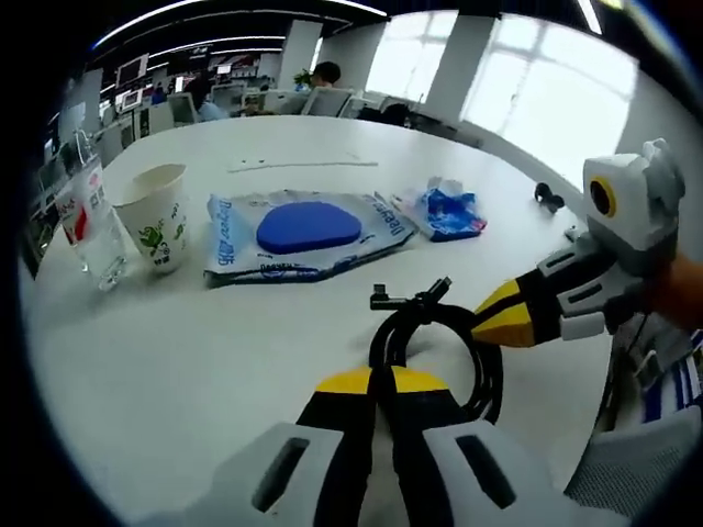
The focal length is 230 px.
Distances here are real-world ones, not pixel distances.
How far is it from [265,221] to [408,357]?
185mm

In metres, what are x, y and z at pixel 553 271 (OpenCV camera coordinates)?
(0.132, 0.001, 0.135)

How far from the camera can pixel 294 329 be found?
157 mm

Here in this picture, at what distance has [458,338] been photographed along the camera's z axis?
0.617ft

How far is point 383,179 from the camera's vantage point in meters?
0.394

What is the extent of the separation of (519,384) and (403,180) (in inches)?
14.99

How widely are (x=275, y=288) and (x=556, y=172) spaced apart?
2410 mm

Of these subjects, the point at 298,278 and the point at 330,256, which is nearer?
the point at 298,278

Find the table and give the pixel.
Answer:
[165,351]

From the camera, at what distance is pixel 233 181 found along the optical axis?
0.280 metres

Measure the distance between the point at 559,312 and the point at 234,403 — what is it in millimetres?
209

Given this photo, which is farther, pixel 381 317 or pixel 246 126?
pixel 246 126

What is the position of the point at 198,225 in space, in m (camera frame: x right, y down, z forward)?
(-0.196, -0.051, 0.202)

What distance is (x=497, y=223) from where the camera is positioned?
0.406 meters

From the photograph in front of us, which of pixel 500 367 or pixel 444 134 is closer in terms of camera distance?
pixel 500 367

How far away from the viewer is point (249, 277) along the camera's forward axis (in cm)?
17.2

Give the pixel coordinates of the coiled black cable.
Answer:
[439,335]

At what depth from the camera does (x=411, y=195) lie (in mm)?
373

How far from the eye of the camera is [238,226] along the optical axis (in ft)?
0.661
